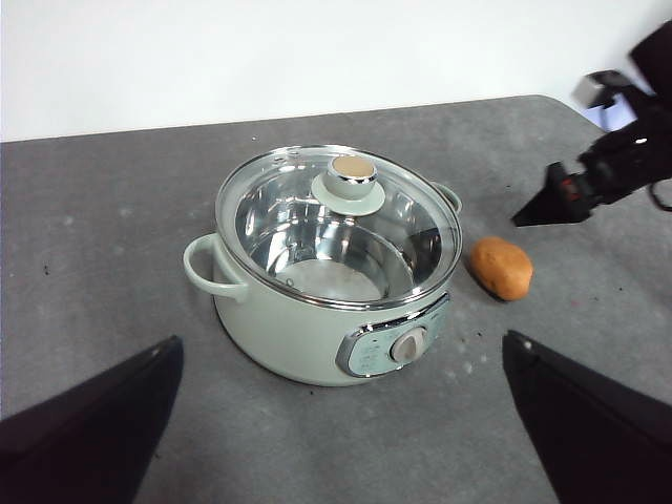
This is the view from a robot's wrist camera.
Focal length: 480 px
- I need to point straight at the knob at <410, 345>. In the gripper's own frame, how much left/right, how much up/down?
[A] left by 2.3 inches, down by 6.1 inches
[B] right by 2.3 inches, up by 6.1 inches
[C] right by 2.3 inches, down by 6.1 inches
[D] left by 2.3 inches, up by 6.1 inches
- [C] right by 2.3 inches, down by 6.1 inches
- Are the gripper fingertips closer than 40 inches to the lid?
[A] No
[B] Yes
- [B] Yes
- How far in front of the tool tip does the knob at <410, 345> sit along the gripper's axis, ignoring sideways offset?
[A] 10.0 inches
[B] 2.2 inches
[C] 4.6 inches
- [A] 10.0 inches
